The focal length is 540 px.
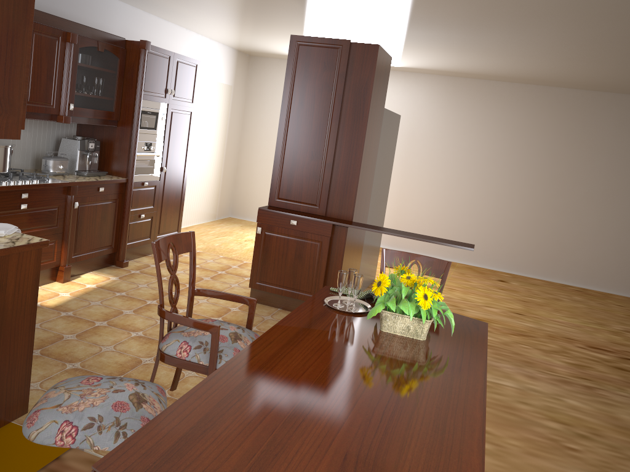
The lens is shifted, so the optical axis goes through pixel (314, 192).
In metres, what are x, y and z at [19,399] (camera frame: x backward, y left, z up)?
(-2.44, 1.32, -0.93)

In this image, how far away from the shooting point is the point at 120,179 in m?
4.75

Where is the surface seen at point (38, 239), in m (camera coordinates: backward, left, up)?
(-2.42, 1.23, -0.21)

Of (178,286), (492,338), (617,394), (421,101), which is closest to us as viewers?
(178,286)

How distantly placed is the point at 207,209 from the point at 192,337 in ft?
18.3

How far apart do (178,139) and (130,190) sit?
936 mm

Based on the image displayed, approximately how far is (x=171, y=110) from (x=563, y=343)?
4171 millimetres

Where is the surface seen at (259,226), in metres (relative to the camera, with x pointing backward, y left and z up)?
(-4.37, 0.44, -0.27)

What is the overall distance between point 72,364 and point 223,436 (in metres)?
2.16

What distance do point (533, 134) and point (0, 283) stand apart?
20.9ft

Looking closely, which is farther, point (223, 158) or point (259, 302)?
point (223, 158)

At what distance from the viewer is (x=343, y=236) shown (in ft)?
13.9

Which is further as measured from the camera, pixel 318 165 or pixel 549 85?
pixel 549 85

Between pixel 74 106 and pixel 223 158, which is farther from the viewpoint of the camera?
pixel 223 158

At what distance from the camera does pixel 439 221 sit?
24.3ft

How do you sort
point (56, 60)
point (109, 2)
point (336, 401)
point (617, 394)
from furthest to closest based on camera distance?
point (109, 2)
point (56, 60)
point (617, 394)
point (336, 401)

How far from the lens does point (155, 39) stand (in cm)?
589

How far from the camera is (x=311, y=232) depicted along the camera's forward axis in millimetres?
4238

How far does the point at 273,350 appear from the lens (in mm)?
1721

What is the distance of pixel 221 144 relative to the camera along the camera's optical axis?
7725 mm

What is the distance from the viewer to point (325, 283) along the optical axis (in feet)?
14.1

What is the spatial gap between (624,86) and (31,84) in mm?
5912

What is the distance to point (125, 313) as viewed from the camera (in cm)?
386
